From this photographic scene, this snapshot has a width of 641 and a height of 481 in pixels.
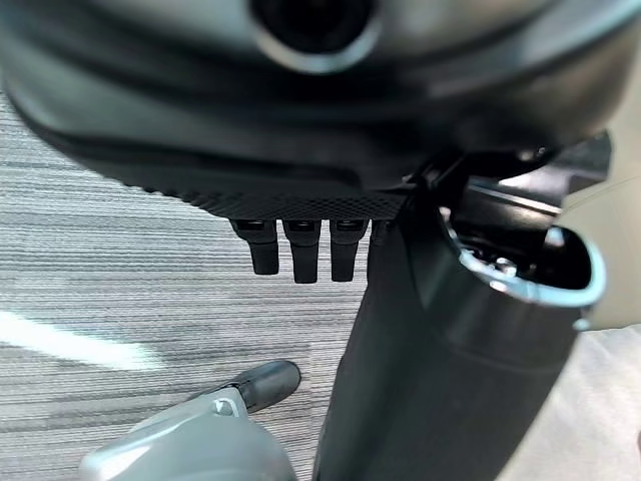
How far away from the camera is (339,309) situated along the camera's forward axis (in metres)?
0.618

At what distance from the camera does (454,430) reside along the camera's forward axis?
0.069 meters

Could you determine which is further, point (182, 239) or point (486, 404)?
point (182, 239)

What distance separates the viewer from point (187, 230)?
58.1 centimetres

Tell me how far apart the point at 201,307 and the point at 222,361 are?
4.22 inches

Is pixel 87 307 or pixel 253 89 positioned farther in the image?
pixel 87 307

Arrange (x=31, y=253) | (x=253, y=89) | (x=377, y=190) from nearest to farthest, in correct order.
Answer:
(x=253, y=89) → (x=377, y=190) → (x=31, y=253)

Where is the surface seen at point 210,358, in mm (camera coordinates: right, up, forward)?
(-228, -194, 557)

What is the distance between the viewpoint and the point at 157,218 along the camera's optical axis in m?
0.574

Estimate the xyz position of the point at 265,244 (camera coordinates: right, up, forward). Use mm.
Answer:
(-35, 4, 155)

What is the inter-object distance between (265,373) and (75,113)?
1.718 feet

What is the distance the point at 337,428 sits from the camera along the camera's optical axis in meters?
0.104

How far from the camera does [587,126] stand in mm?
61

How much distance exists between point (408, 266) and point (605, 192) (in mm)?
541

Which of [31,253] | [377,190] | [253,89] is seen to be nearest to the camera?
[253,89]

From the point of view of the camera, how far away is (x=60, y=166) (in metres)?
0.556

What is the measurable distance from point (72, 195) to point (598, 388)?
85.2 cm

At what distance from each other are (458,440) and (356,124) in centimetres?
7.3

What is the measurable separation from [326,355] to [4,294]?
568 mm

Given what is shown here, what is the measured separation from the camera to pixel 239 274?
23.16 inches

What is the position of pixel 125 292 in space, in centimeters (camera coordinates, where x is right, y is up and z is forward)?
(-37.6, -7.1, 54.6)

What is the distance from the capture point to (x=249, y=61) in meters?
0.049

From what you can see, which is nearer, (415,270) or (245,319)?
(415,270)
